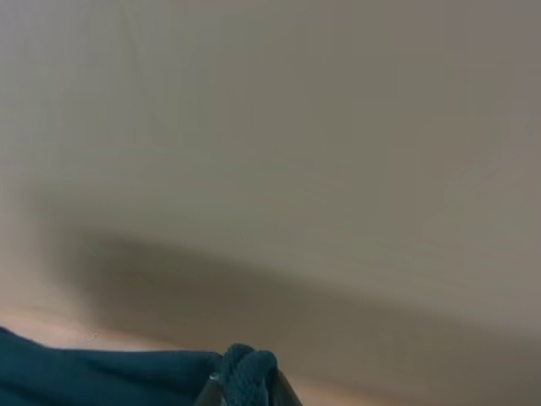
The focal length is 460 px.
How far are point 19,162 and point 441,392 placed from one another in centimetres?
46.7

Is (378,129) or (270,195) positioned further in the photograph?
(270,195)

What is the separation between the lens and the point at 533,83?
0.232m

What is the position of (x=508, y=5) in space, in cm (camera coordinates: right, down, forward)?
(10.8, -9.0, 21.5)

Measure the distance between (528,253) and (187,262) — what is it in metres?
0.292

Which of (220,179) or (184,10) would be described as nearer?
(184,10)

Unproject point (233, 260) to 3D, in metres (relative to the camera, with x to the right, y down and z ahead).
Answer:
(-0.034, 0.053, 0.424)

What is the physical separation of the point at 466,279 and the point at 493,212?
67 mm

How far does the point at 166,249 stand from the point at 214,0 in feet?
0.836

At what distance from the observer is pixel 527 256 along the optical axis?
0.302 meters

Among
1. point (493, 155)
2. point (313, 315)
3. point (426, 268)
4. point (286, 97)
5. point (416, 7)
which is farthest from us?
point (313, 315)

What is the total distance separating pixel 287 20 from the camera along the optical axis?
10.16 inches

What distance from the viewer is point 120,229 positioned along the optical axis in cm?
45.8

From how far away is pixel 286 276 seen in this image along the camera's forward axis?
0.410 m

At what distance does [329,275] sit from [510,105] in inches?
7.76

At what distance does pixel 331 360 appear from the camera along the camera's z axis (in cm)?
47.4

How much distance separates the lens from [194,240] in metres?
0.425

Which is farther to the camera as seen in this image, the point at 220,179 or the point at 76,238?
the point at 76,238

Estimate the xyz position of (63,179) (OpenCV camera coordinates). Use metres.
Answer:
(-0.198, -0.022, 0.438)

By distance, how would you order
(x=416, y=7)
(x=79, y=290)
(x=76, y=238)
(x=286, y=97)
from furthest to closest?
(x=79, y=290) → (x=76, y=238) → (x=286, y=97) → (x=416, y=7)

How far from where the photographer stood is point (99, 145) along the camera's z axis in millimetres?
386

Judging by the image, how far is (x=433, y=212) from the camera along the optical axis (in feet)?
1.005

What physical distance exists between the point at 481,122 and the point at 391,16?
0.075m
